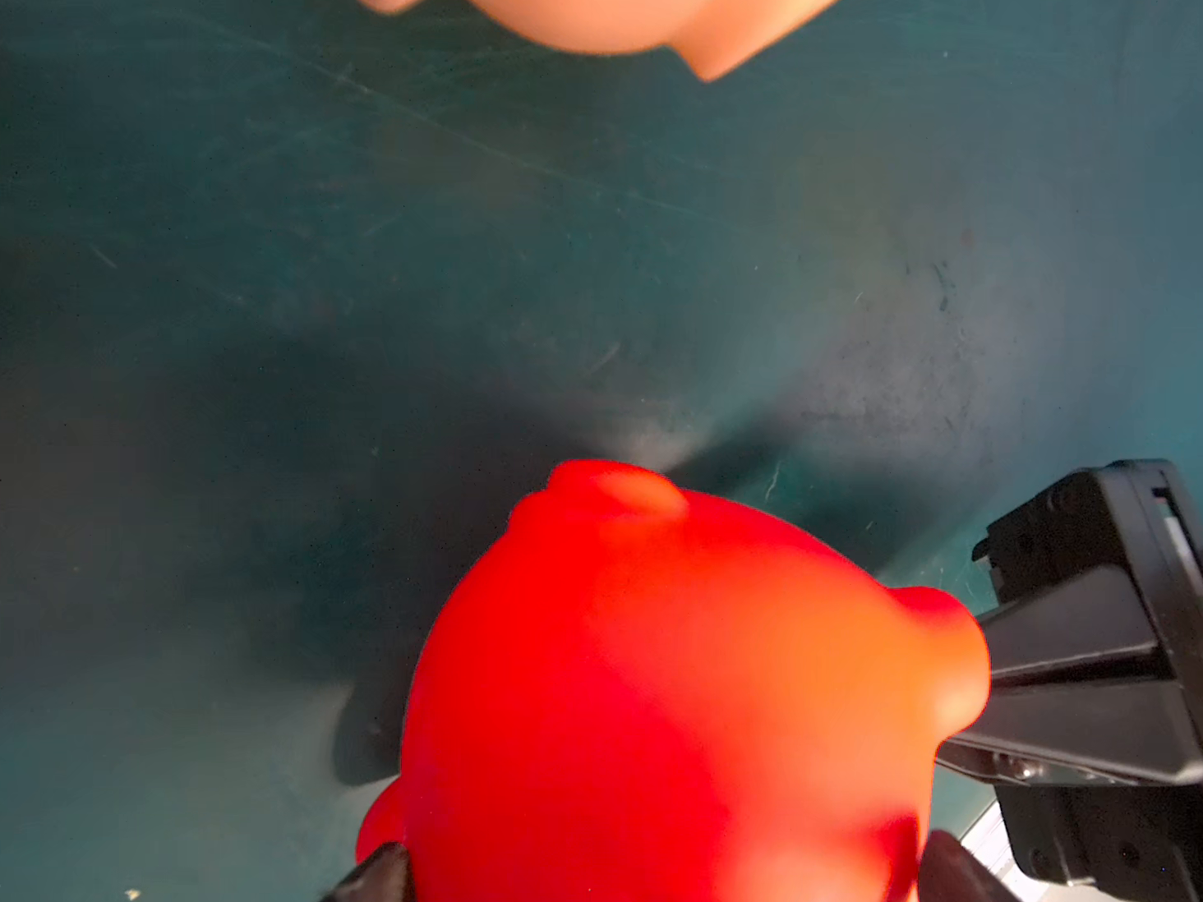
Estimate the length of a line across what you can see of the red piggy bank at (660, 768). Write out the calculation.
Actual span: about 8.8 cm
Opposite edges: (413, 684), (918, 856)
Apparent span = sqrt((918 - 413)^2 + (856 - 684)^2) = 533 px
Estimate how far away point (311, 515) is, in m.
0.12
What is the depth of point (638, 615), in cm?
8.5
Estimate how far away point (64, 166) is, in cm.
9.1
